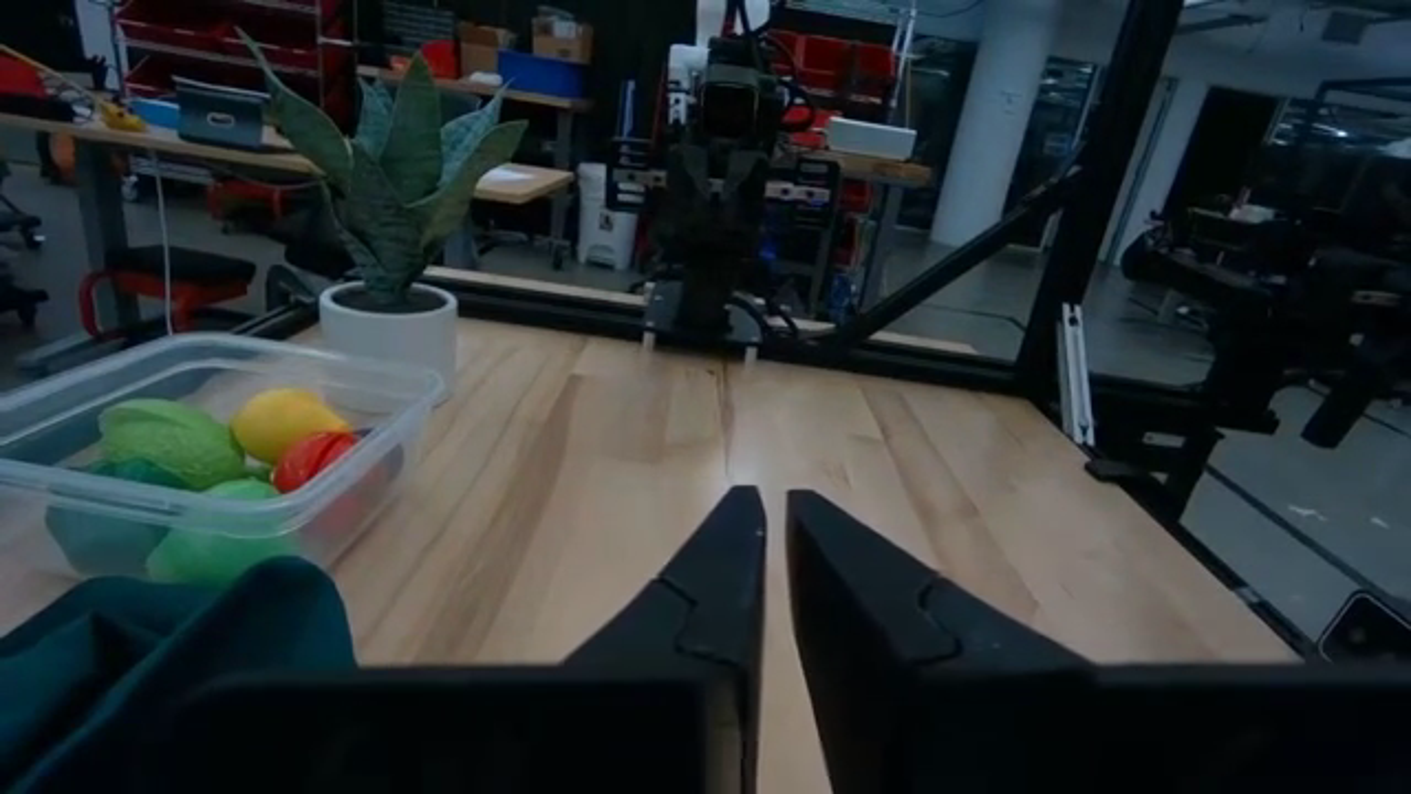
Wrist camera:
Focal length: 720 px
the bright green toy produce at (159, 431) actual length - 73 millimetres.
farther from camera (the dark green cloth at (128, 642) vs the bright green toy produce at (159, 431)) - The bright green toy produce.
